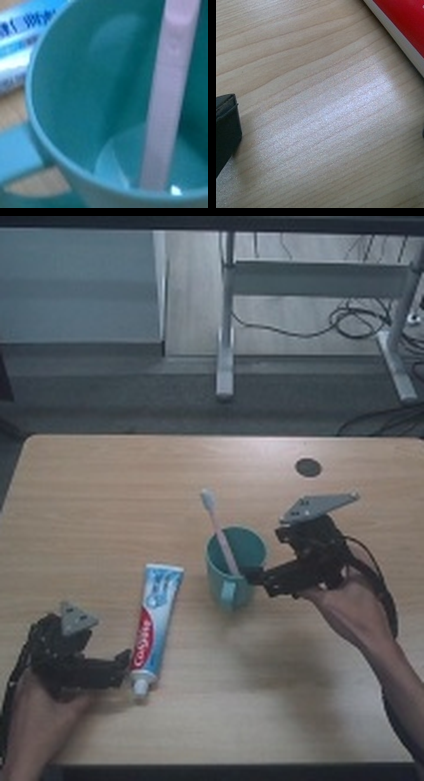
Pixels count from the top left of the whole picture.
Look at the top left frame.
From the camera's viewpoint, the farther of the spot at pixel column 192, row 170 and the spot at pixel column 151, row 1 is the spot at pixel column 192, row 170.
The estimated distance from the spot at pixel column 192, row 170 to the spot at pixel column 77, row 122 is 0.066 m.
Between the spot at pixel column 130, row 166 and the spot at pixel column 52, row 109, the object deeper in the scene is the spot at pixel column 130, row 166.
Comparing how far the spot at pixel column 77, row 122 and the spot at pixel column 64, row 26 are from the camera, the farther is the spot at pixel column 77, row 122.
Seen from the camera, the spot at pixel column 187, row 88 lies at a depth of 0.210 m.
